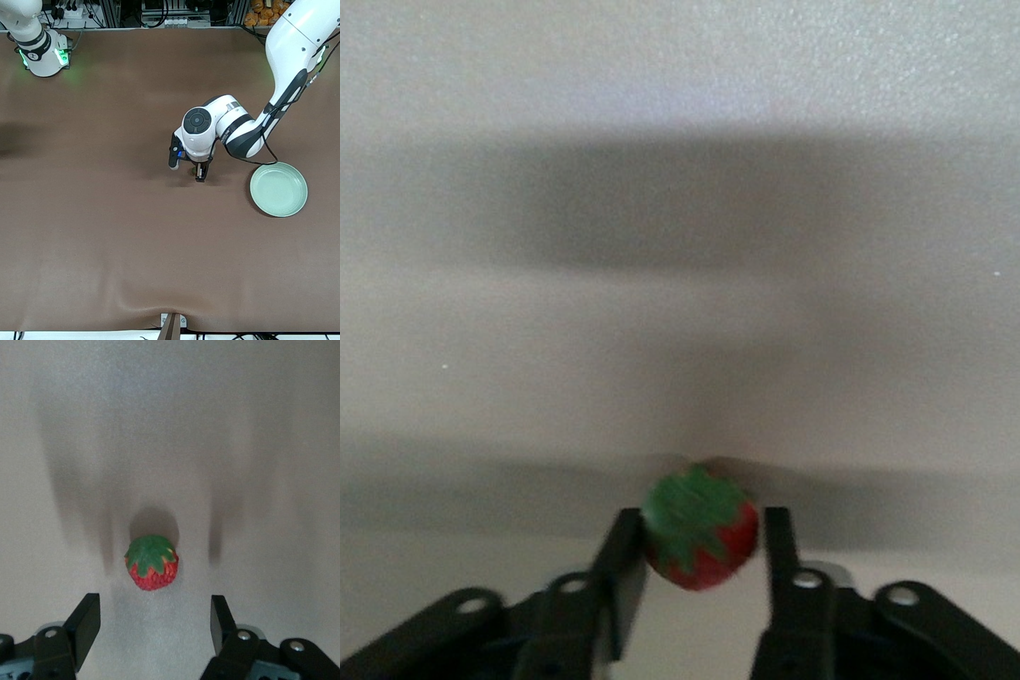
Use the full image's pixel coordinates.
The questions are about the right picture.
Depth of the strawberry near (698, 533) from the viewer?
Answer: That's 13.8 cm.
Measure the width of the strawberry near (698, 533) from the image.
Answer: That'd be about 3.1 cm.
